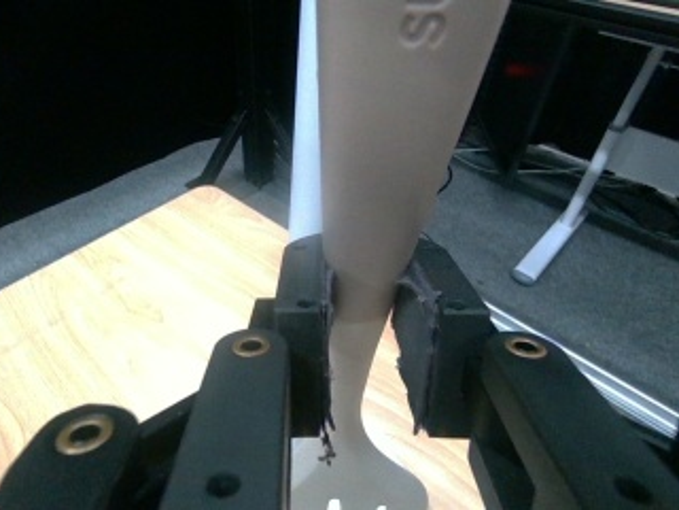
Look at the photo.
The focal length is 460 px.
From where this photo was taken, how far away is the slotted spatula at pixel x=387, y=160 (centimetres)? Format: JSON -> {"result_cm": 6.6}
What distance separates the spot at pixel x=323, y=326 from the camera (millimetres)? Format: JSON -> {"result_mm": 76}
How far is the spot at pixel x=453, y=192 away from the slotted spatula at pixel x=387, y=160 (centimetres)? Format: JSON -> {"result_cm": 171.1}
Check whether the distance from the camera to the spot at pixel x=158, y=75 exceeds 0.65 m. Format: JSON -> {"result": true}
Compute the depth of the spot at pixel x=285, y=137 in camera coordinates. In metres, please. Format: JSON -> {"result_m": 1.498}
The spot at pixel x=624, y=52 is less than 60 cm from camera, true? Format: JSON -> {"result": false}
